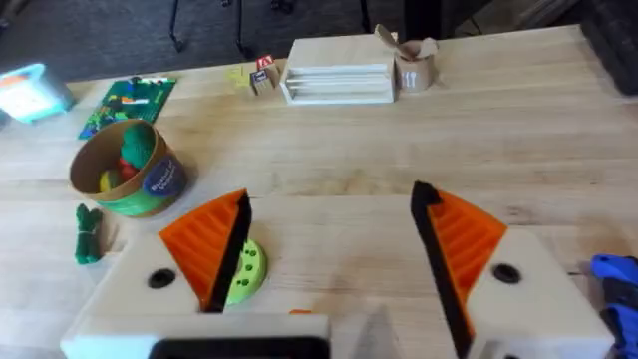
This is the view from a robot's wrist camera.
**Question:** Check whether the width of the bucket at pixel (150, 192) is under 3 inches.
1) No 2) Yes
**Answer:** 1

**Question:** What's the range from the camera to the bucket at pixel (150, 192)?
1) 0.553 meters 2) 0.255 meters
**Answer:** 1

